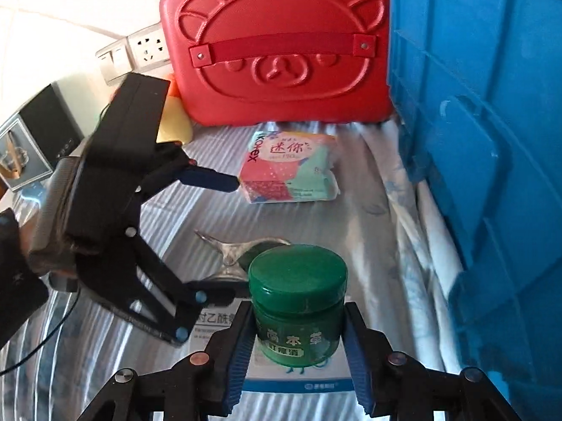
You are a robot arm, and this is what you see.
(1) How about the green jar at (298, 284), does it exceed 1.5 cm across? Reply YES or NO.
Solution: YES
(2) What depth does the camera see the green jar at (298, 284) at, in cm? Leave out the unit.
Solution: 10
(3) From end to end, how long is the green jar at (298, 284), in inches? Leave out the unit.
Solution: 2
